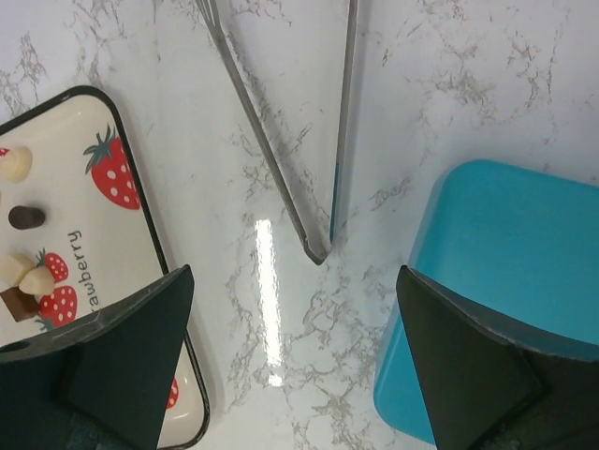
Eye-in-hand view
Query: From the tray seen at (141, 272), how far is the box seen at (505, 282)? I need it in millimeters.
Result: 305 mm
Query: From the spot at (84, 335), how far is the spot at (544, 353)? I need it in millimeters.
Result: 93 mm
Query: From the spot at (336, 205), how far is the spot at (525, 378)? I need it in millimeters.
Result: 242 mm
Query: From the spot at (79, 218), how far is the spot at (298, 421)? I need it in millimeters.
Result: 289 mm
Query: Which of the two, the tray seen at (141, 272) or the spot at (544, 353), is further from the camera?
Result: the tray seen at (141, 272)
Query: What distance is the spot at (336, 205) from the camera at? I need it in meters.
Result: 0.304 m
